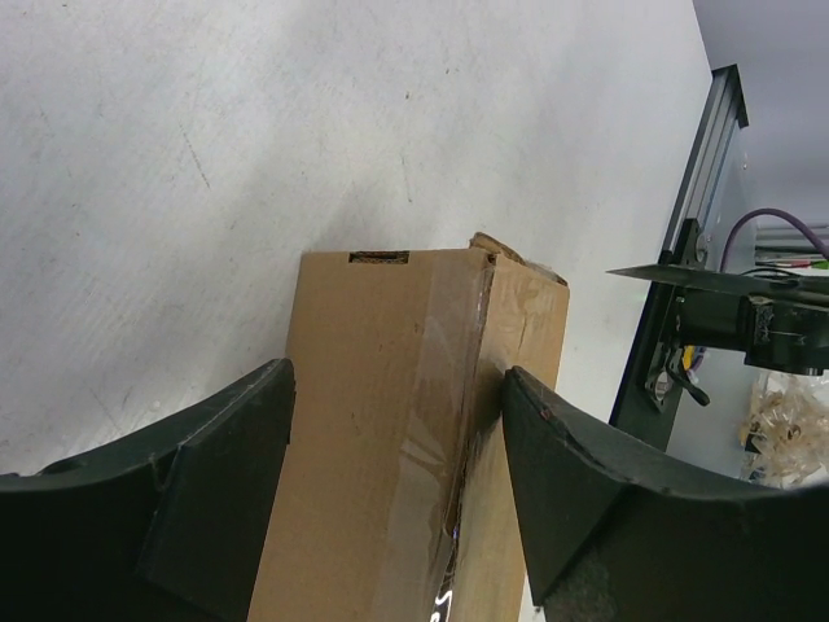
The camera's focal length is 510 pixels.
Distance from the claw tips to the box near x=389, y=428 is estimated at 19 millimetres.
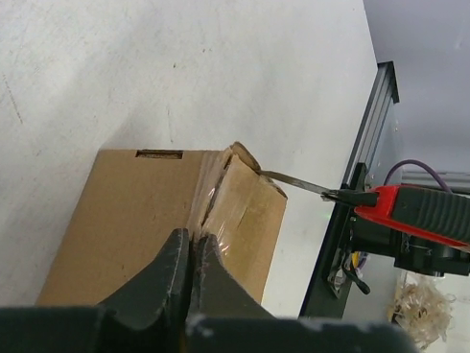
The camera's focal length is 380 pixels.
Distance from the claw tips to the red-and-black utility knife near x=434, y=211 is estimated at 93 millimetres.
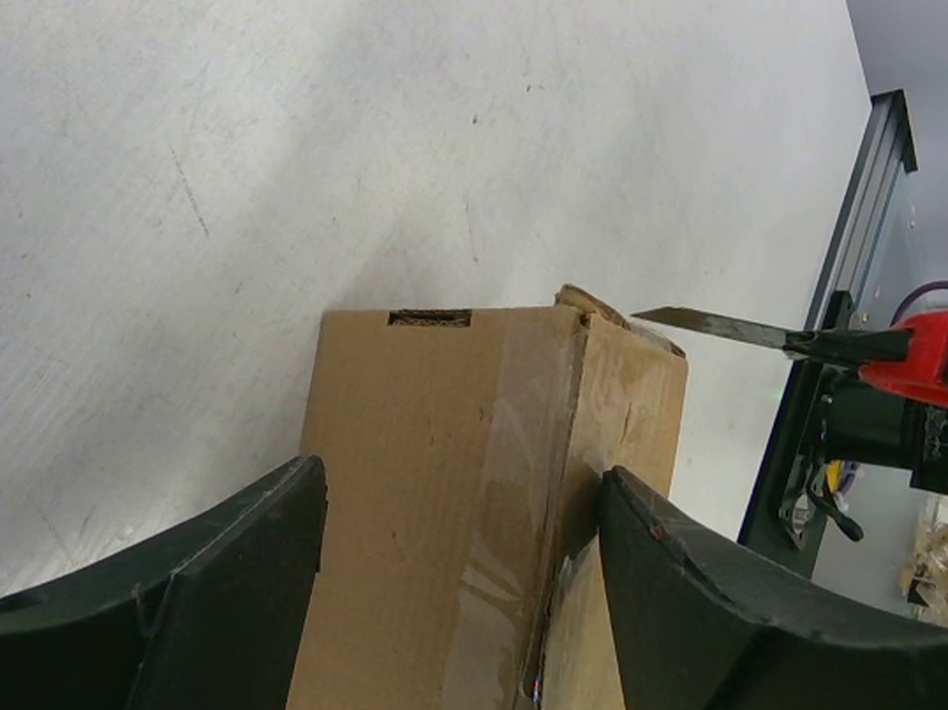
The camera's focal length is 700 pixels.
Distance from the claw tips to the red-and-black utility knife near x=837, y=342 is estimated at 80 millimetres.
